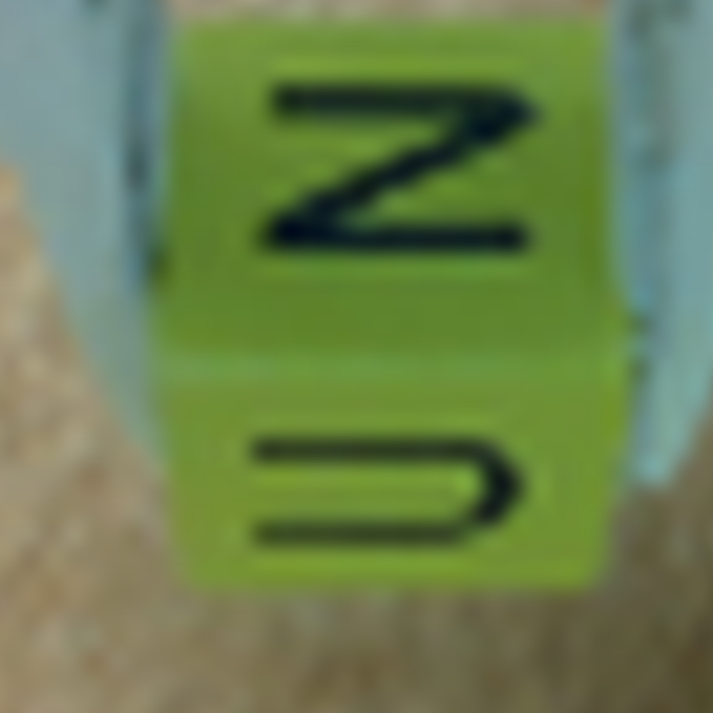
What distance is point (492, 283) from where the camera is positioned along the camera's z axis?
0.174m

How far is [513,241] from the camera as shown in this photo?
0.176 metres

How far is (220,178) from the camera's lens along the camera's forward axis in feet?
0.582

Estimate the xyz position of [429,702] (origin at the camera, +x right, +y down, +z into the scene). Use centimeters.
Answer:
(0.8, 3.9, 24.9)

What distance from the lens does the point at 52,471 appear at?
0.883 feet

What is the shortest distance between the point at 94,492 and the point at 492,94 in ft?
0.342

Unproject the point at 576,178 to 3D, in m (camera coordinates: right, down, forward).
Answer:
(0.018, -0.014, 0.178)

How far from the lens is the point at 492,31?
0.182m

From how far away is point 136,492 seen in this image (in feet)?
0.875

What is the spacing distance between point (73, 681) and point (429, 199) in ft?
0.327

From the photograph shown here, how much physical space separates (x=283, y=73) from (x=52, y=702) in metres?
0.099

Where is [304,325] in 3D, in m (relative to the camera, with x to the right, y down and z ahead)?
(-0.004, -0.002, 0.173)

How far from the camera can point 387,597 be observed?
0.256m

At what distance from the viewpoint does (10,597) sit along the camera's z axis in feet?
0.854

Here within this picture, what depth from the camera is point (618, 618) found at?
253mm
